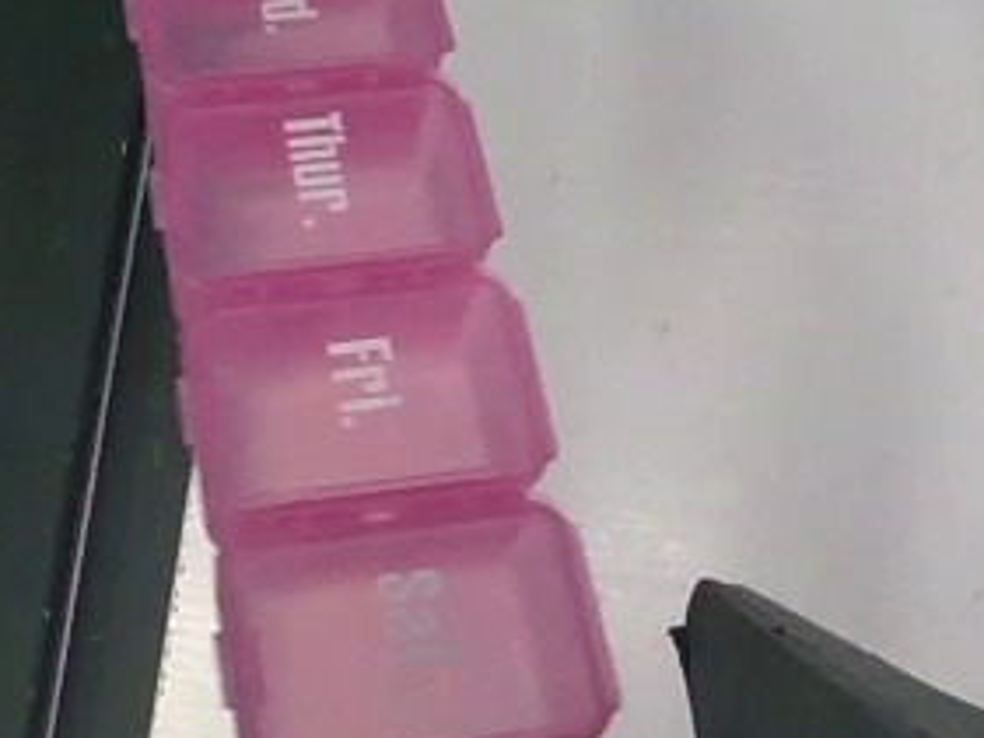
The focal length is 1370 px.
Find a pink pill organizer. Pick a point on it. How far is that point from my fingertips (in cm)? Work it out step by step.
Where the fingertips would meet: at (285, 623), depth ≈ 14.9 cm
Pink pill organizer: at (407, 645), depth ≈ 13.9 cm
Ahead = object depth − fingertip depth = 13.9 − 14.9 = -1.0 cm
Right of the fingertips ≈ 1.2 cm
Down from the fingertips ≈ 0.1 cm
Distance = √(ahead² + right² + down²) = √((-1.0)² + 1.2² + 0.1²) = 1.6 cm
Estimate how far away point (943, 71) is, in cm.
39.0
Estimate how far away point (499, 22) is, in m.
0.420
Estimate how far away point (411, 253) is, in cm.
15.6
